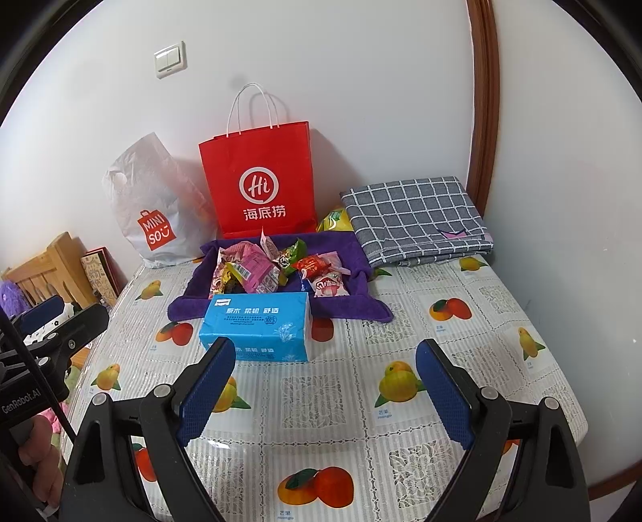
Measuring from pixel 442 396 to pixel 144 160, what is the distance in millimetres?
573

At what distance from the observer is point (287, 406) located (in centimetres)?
27.9

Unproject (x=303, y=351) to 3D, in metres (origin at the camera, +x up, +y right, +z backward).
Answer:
(-0.105, -0.030, -0.318)

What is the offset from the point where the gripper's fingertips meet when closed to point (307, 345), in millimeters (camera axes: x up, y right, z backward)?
(-62, -26, -200)

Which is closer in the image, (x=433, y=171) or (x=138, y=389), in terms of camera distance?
(x=138, y=389)

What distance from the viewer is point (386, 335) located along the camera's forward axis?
361 millimetres

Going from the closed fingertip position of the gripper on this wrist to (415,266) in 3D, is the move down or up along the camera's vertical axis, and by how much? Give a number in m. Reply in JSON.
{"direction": "up", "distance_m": 0.051}

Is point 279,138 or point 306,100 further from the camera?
point 306,100

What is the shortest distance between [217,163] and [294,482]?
0.549 m

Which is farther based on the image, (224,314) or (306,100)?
(306,100)

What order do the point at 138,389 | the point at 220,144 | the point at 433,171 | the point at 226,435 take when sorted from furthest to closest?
the point at 433,171
the point at 220,144
the point at 138,389
the point at 226,435

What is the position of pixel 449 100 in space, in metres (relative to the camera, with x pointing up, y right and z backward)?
(0.455, 0.324, -0.473)

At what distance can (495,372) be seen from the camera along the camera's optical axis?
27.9 cm

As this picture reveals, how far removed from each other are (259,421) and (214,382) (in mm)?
227

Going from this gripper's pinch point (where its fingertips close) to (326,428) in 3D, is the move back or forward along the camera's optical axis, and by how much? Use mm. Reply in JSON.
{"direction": "forward", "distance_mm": 124}

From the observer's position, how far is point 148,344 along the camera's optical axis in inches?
13.87

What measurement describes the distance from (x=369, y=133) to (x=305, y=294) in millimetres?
438

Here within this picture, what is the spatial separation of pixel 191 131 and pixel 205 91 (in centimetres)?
11.2

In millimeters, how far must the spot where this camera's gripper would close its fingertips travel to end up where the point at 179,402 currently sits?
83

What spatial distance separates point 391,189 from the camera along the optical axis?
1.886ft

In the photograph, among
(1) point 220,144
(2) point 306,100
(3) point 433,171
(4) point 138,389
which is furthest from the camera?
(3) point 433,171

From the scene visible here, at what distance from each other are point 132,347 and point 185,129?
0.522m

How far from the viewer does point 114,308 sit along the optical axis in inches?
16.79

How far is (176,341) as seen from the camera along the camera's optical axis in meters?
0.359

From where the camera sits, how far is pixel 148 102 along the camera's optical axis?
0.410m

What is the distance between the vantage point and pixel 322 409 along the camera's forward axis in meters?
0.274

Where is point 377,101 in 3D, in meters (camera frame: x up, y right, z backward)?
(0.415, 0.124, -0.485)
